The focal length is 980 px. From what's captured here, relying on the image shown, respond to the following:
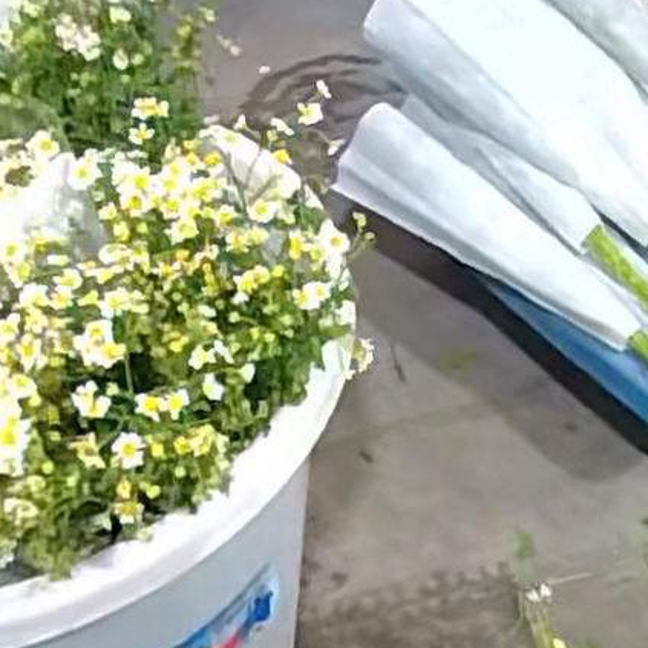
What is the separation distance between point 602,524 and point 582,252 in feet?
1.14

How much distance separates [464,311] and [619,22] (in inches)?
18.78

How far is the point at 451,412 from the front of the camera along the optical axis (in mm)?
1403

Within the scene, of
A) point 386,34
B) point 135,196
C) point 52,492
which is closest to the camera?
point 52,492

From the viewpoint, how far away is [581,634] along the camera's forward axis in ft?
3.88

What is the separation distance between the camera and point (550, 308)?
121.0 cm

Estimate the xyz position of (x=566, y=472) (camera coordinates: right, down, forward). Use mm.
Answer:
(321, 194, 1309)

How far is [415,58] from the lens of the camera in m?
1.32

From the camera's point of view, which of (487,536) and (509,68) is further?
(509,68)

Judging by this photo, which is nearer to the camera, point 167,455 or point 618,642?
point 167,455

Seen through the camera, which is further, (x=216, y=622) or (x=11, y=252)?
(x=216, y=622)

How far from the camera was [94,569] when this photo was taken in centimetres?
60.3

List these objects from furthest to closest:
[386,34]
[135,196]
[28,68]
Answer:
[386,34]
[28,68]
[135,196]

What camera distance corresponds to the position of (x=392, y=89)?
196.6cm

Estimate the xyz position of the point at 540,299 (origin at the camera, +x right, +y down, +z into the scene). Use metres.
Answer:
(0.274, -0.032, 1.232)

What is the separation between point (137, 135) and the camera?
0.57 metres

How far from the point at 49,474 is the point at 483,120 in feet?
3.17

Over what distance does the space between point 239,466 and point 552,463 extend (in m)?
0.77

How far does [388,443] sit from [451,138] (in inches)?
16.96

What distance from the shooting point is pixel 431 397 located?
1.44 m

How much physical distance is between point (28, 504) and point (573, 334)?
843mm

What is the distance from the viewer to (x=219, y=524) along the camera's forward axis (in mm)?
619

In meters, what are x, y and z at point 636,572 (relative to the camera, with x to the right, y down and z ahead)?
(0.387, 0.304, 1.230)
